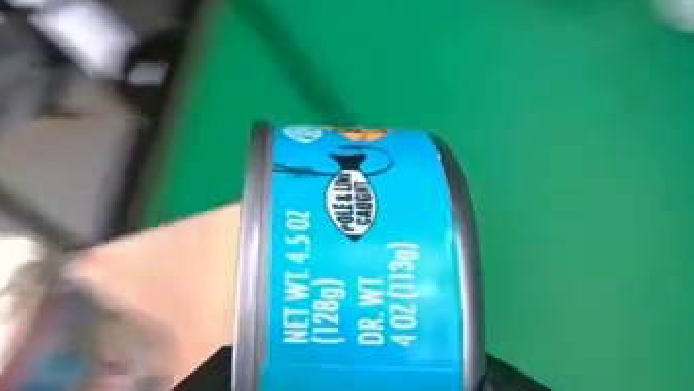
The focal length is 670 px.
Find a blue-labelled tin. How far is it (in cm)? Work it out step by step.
Position in the image: (351, 355)
Opposite edges: (234, 353), (484, 358)
Span in pixels = √((484 - 234)² + (358 - 353)²) = 250 px
Actual span ≈ 3.4 cm
Distance = focal length · actual span / span in pixels = 670 · 3.4 / 250 = 9.1 cm
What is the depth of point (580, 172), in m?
0.30
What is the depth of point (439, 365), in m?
0.09
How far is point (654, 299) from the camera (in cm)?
25.3
